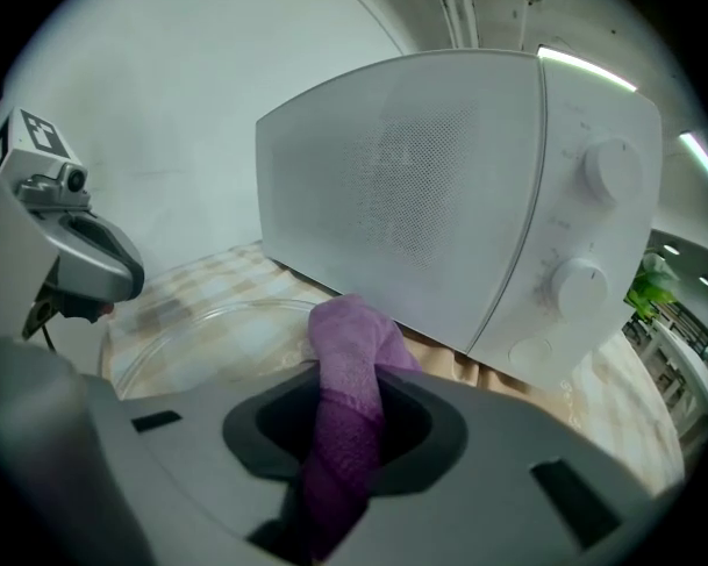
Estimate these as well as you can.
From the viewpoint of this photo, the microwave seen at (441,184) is 110 millimetres away.
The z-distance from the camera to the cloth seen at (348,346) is 97 millimetres.
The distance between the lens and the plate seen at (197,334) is 150 millimetres.
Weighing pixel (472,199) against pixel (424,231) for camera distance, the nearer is pixel (472,199).
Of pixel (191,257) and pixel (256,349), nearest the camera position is pixel (256,349).
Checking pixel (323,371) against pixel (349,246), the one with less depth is pixel (323,371).
